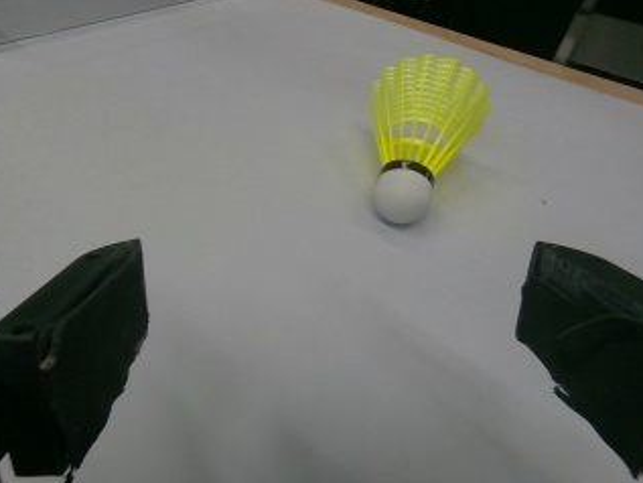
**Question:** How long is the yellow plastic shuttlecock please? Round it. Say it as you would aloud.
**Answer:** Seven centimetres

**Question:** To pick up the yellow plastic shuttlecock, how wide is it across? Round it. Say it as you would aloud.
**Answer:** Five centimetres

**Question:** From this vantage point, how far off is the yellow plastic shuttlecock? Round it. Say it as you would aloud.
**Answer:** Twenty-two centimetres

